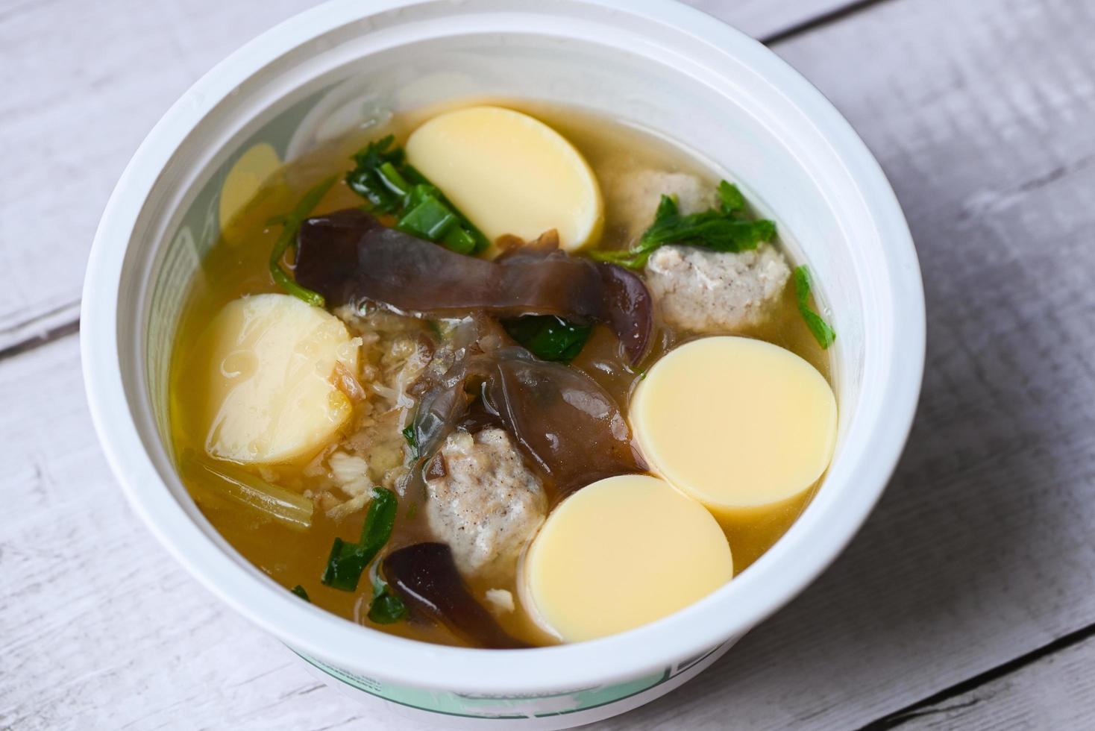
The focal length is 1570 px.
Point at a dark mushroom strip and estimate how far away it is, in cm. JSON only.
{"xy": [467, 278], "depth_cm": 26.8}
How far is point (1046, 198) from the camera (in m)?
0.313
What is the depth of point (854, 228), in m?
0.249
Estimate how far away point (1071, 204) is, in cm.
31.3
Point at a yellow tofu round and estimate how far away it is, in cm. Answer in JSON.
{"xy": [622, 558], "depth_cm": 24.3}
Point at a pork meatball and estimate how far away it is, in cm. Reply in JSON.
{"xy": [484, 500], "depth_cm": 24.7}
